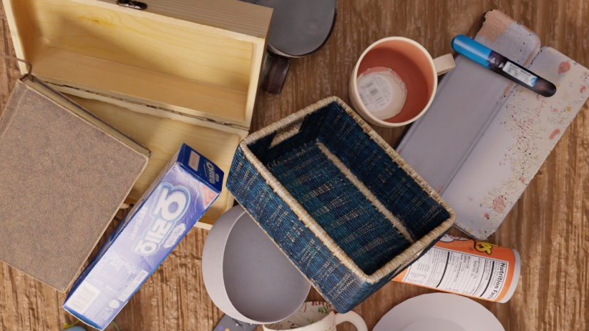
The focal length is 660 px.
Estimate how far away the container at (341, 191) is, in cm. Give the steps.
Opposite edges: (270, 124), (403, 270)
Real size parallel to the image plane: about 19.8 cm
Size in pixels = sqrt((403 - 270)^2 + (270 - 124)^2) = 197 px
Depth = focal length * real size / size in pixels = 660 * 19.8 / 197 = 66.3 cm
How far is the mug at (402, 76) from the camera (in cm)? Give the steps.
Opposite edges: (419, 43), (369, 122)
Real size parallel to the image plane: about 9.8 cm
Size in pixels = sqrt((419 - 369)^2 + (122 - 43)^2) = 93 px
Depth = focal length * real size / size in pixels = 660 * 9.8 / 93 = 69.5 cm
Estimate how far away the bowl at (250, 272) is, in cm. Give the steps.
Opposite edges: (210, 229), (287, 317)
Real size parallel to the image plane: about 12.8 cm
Size in pixels = sqrt((287 - 210)^2 + (317 - 229)^2) = 117 px
Depth = focal length * real size / size in pixels = 660 * 12.8 / 117 = 72.2 cm
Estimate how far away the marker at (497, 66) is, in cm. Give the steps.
Opposite edges: (452, 39), (555, 93)
Real size parallel to the image plane: about 12.2 cm
Size in pixels = sqrt((555 - 452)^2 + (93 - 39)^2) = 116 px
Depth = focal length * real size / size in pixels = 660 * 12.2 / 116 = 69.4 cm
